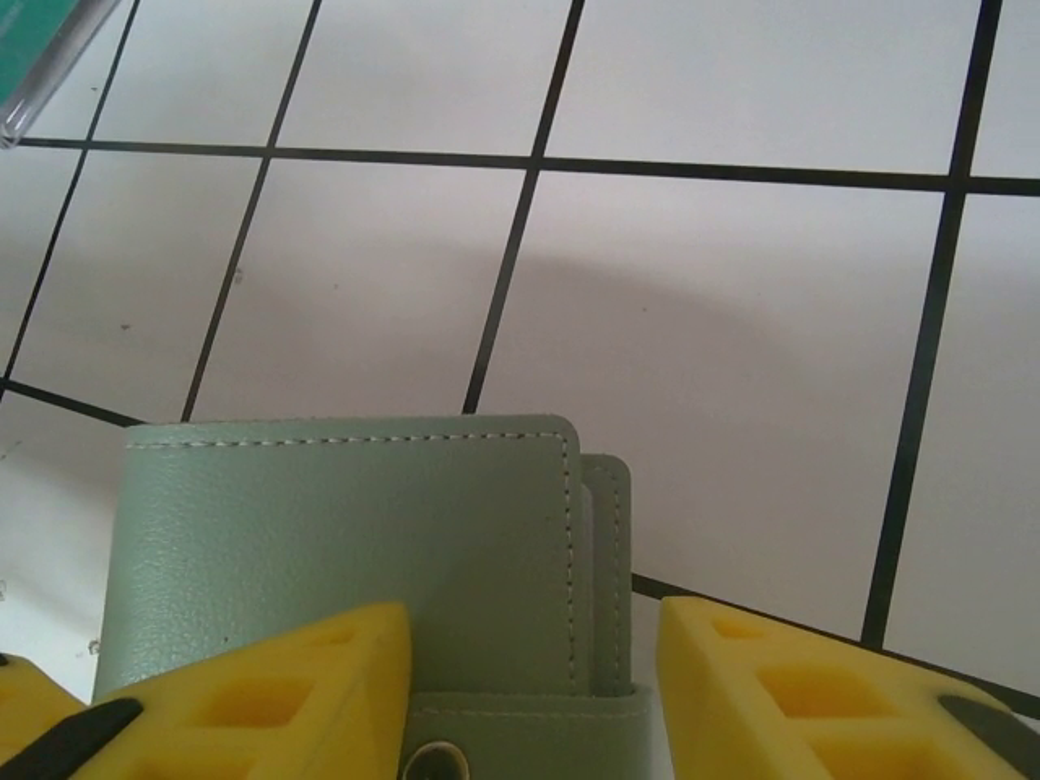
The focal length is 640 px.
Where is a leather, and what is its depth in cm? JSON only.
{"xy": [257, 528], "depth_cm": 8.8}
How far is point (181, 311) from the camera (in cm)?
21.7
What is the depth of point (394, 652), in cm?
8.4
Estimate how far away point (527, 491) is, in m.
0.091
